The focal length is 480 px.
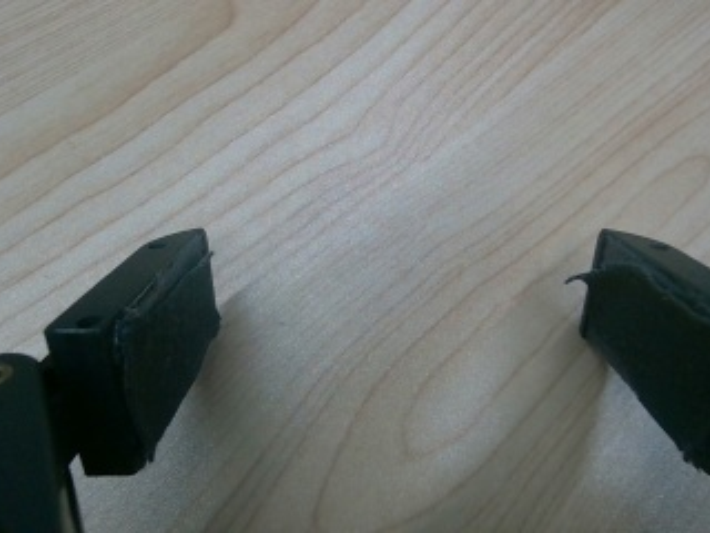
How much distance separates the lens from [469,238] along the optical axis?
0.111 meters

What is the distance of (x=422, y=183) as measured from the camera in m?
0.117

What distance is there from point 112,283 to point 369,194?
6.3cm

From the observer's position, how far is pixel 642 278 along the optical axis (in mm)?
77

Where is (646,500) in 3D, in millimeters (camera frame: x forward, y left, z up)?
(87, -54, -43)

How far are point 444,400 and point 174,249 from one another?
5.8cm

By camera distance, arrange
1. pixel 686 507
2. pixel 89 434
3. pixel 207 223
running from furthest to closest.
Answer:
pixel 207 223 > pixel 686 507 > pixel 89 434

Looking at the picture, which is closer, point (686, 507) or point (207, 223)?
point (686, 507)

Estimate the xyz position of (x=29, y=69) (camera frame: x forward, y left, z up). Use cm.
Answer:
(13.3, 9.0, 5.4)

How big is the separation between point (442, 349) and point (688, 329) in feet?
0.146

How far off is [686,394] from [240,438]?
0.075 m

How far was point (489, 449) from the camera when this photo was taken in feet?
0.300

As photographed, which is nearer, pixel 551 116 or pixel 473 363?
pixel 473 363

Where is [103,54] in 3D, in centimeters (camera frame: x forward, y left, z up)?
(13.5, 7.1, 6.0)

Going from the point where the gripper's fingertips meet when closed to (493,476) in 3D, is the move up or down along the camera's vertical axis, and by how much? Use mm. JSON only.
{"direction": "down", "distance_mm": 33}

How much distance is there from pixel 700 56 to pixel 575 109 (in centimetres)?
4.4

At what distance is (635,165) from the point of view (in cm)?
11.9

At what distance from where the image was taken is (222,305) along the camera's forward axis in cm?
10.4

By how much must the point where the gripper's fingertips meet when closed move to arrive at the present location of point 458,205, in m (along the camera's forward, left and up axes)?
(0.002, -0.012, 0.021)

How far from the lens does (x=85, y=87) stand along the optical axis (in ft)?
0.426

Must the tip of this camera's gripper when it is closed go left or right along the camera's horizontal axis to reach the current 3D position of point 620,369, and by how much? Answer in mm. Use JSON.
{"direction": "right", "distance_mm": 34}

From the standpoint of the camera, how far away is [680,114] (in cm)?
12.6

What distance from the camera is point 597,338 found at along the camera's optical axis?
94 millimetres

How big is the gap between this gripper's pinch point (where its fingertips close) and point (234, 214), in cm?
4.5

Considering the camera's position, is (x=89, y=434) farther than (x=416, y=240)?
No

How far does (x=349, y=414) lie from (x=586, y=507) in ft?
0.154

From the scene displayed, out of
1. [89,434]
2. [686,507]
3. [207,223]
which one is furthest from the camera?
[207,223]
